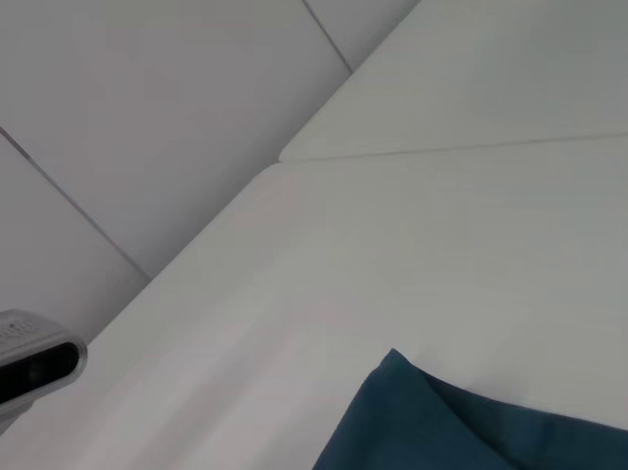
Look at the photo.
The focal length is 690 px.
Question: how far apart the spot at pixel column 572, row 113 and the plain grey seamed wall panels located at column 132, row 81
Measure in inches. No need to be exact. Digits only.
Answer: 20

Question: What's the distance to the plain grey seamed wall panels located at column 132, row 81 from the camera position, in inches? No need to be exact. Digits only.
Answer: 33

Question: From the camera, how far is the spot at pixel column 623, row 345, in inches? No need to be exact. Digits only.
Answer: 13

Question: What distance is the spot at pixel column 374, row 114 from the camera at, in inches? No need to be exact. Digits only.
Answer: 30

